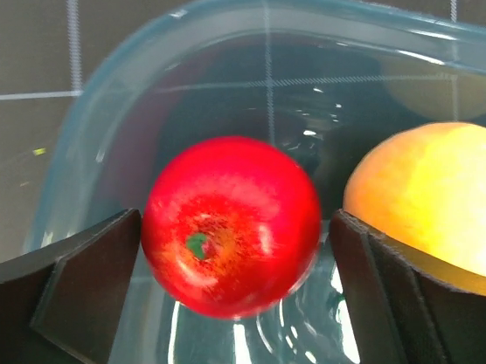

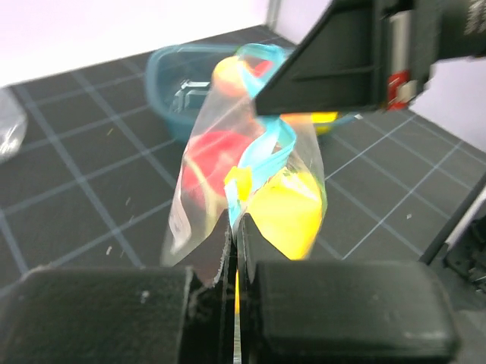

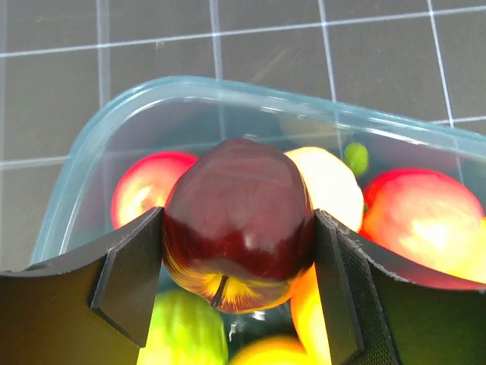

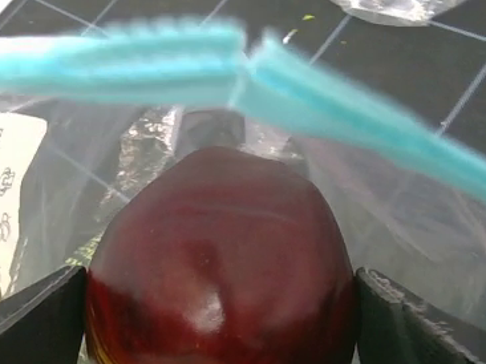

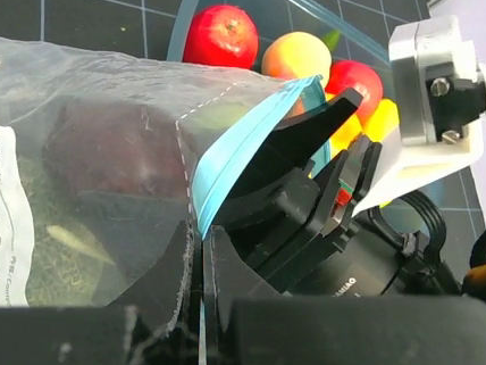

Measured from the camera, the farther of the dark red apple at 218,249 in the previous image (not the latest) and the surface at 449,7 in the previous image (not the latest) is the surface at 449,7 in the previous image (not the latest).
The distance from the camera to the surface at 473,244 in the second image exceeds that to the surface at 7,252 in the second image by 0.082 m.
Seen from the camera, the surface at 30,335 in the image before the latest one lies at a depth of 0.104 m.
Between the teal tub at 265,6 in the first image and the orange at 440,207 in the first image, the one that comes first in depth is the orange.
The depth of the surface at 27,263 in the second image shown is 0.342 m.
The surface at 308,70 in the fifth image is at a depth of 0.484 m.
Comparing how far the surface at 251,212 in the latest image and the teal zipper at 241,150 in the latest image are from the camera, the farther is the surface at 251,212 in the latest image.
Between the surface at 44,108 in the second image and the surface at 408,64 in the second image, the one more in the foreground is the surface at 408,64 in the second image.
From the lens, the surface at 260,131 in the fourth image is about 0.354 m away.
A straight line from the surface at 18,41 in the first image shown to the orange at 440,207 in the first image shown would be 0.231 m long.
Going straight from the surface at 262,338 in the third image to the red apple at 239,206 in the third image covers 0.181 m.
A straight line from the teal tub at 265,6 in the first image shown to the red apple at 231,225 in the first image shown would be 0.135 m long.
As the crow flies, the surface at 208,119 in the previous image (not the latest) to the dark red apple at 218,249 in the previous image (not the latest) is 0.264 m.
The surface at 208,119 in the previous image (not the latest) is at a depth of 0.372 m.
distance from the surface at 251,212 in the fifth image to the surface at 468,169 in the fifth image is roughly 0.699 m
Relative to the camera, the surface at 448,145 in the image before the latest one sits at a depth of 0.312 m.
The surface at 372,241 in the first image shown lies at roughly 0.107 m from the camera.
